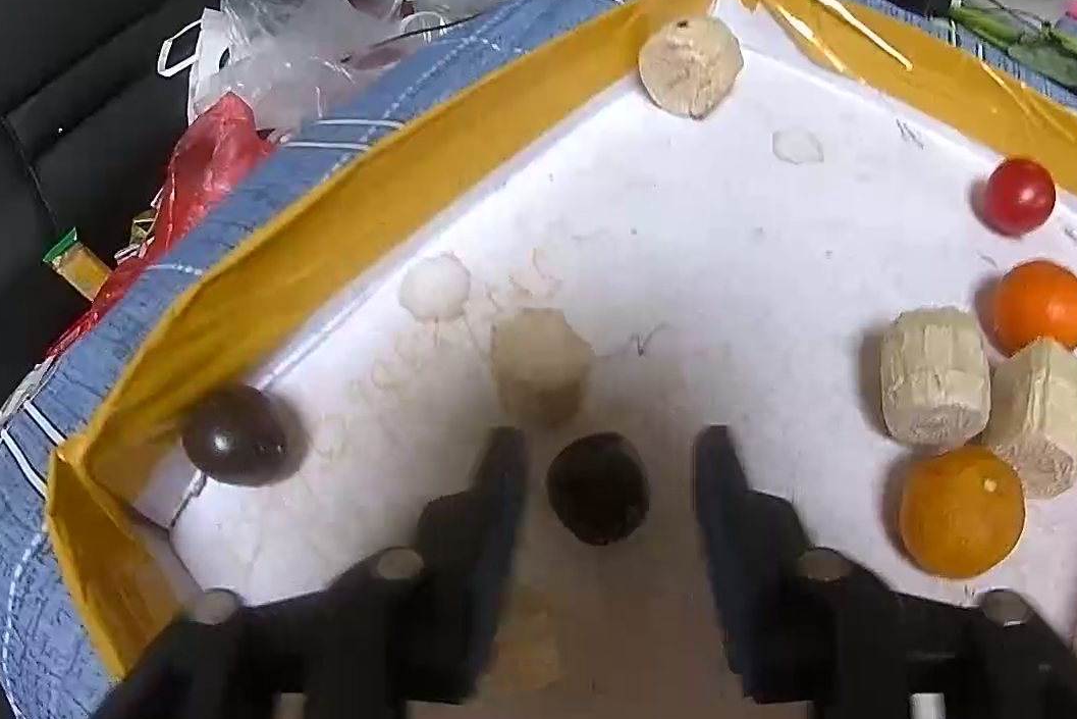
The width across the dark round fruit works out to 2 cm.
Relative to the camera, the red tomato sits at a depth of 19 cm.
The depth of the dark round fruit is 12 cm.
